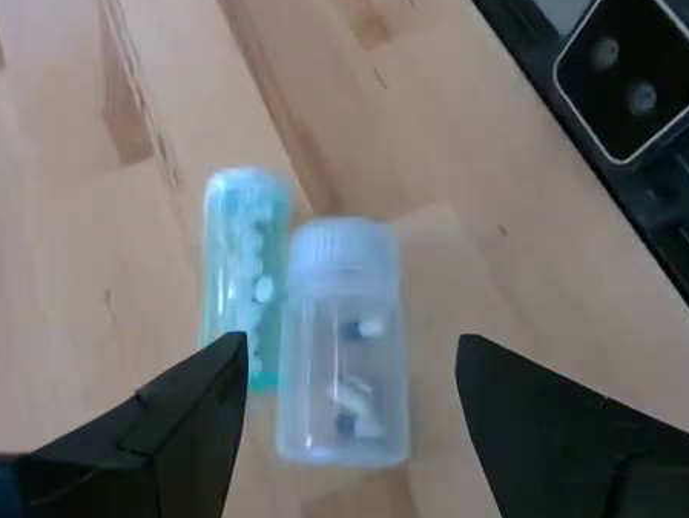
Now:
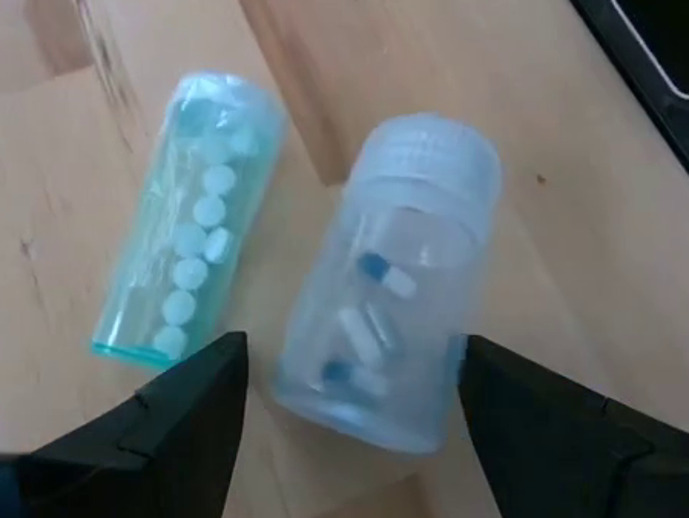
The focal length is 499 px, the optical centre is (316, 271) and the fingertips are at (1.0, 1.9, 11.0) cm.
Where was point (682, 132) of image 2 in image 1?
[620, 189]
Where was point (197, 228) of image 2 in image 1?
[245, 281]
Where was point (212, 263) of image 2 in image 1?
[263, 303]
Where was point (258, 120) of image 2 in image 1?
[275, 196]
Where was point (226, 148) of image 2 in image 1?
[254, 218]
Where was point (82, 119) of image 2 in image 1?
[146, 197]
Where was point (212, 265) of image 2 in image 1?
[263, 304]
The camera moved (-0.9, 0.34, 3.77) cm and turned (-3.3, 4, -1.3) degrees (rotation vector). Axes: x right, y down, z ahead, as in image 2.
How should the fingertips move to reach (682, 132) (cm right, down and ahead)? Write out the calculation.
Match in image 1: (620, 189)
Lens distortion: small
Corrected for the turn = (620, 189) rotated by (3.3, -4, 1.3) degrees = (579, 169)
Parallax in x = 579 - 682 = -103 px
Pixels from centre = 579 - 316 = 263 px
Depth = (focal length * move right - pixels from centre * move ahead) / parallax = (499 * (-0.9) - 263 * 3.77) / (-103) = (-449.1 - 991.51) / (-103) = -1440.61 / (-103) = 14.0 cm
Right of the camera = (x - centre x) * depth / focal length = (682 - 316) * 14.0 / 499 = 10.3 cm
Down from the camera = (y - centre y) * depth / focal length = (132 - 271) * 14.0 / 499 = -3.9 cm
Offset = (right, down, depth) - fingertips = (10.3, -3.9, 14.0) - (1.0, 1.9, 11.0) = (9.3, -5.8, 3.0) cm
Between the fingers? no
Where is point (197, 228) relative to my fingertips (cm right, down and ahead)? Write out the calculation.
Match in image 1: (245, 281)
Lens distortion: small
Corrected for the turn = (245, 281) rotated by (3.3, -4, 1.3) degrees = (209, 250)
Parallax in y = 250 - 228 = 22 px
Pixels from centre = 250 - 271 = -21 px
Depth = (focal length * move down - pixels from centre * move ahead) / parallax = (499 * 0.34 - (-21) * 3.77) / 22 = (169.66 - (-79.17)) / 22 = 248.83 / 22 = 11.3 cm
Right of the camera = (x - centre x) * depth / focal length = (197 - 316) * 11.3 / 499 = -2.7 cm
Down from the camera = (y - centre y) * depth / focal length = (228 - 271) * 11.3 / 499 = -1.0 cm
Offset = (right, down, depth) - fingertips = (-2.7, -1.0, 11.3) - (1.0, 1.9, 11.0) = (-3.7, -2.9, 0.3) cm
Between the fingers? no
